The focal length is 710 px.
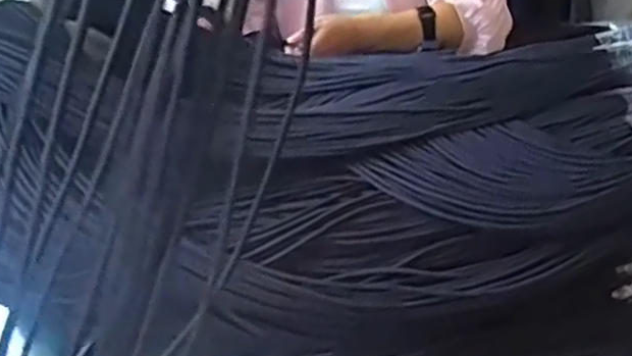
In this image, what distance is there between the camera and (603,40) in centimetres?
65.4

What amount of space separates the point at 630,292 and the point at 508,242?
6.79 inches

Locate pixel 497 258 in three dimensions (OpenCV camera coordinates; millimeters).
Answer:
(144, 63, 545)

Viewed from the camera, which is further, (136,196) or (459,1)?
(459,1)

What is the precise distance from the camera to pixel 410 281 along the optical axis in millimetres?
547

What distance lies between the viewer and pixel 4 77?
2.015 ft

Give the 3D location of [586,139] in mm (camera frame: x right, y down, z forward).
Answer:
(227, -33, 574)

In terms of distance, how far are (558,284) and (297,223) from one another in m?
0.257

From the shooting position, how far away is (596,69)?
616mm

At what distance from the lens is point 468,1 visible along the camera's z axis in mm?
1137

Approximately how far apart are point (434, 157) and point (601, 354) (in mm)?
242

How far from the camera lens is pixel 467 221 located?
1.797 ft

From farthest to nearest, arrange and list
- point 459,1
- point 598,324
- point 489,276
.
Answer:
point 459,1, point 598,324, point 489,276

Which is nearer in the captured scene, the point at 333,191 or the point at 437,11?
the point at 333,191

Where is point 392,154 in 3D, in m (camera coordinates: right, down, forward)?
(0.065, -0.020, 0.590)

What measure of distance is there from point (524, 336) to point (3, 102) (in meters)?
0.495

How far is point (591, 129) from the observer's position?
1.905 feet

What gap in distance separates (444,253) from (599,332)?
19.1cm

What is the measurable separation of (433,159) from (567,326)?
21.4 centimetres

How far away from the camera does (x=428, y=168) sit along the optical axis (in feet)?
1.885

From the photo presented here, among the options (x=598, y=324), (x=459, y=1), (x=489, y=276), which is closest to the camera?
(x=489, y=276)

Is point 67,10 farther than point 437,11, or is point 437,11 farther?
point 437,11

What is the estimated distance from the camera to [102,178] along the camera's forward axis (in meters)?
0.627
